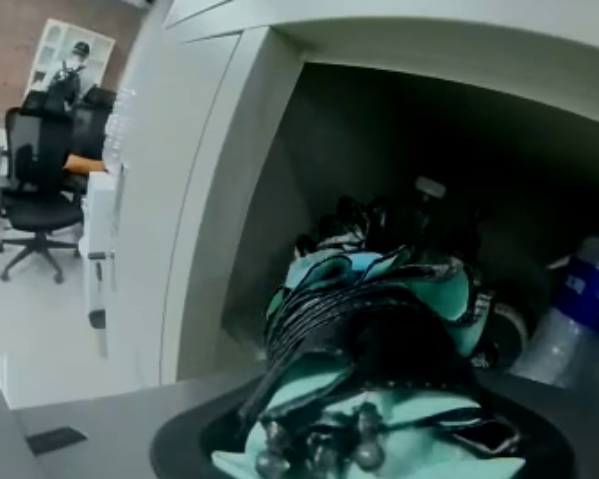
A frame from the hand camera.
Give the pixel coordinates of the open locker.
(340, 133)
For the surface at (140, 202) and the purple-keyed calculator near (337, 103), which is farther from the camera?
The camera can't see the purple-keyed calculator from here.
